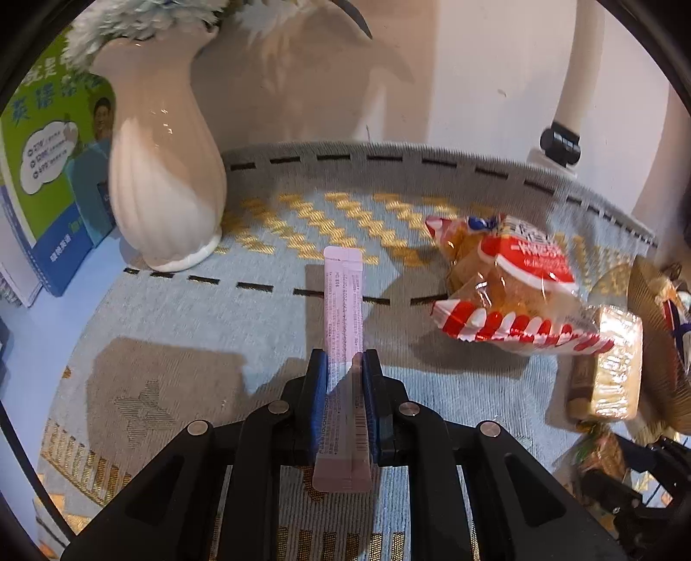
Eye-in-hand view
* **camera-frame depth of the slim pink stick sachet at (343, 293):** 0.143 m
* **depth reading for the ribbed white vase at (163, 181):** 0.119 m
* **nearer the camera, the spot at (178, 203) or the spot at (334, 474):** the spot at (334, 474)
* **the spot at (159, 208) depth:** 0.126 m
